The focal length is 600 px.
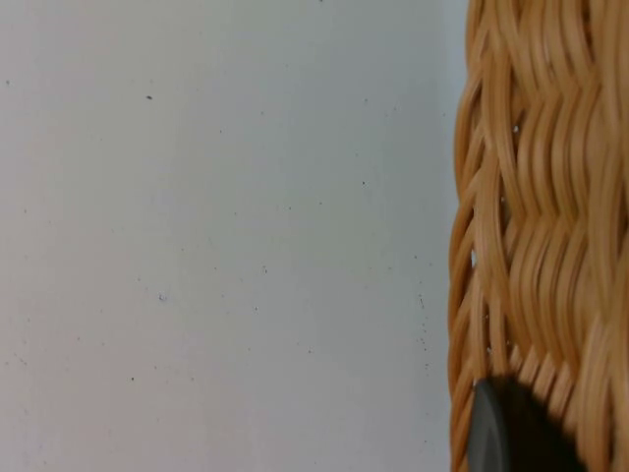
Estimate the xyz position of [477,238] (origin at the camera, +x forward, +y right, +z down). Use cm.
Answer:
(11.6, 3.1, -0.2)

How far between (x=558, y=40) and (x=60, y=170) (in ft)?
0.66

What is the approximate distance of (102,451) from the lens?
0.25m

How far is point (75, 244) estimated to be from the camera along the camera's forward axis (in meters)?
0.24

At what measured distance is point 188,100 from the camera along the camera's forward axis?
26.4 centimetres

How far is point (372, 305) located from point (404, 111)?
102mm

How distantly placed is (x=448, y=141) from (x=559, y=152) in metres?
0.23

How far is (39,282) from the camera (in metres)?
0.24

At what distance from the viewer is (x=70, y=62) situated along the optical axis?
0.797 ft

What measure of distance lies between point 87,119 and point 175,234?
58mm

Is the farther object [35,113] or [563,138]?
[35,113]

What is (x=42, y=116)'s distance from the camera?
0.782ft

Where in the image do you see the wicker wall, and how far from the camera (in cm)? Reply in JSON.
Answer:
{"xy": [542, 216], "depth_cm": 10.4}

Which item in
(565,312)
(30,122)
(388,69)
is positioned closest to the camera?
(565,312)

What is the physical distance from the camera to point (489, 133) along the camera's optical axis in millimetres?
114

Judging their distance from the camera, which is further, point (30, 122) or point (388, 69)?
point (388, 69)

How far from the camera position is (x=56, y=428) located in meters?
0.24

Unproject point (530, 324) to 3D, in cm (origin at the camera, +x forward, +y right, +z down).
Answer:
(10.4, 3.6, 1.3)
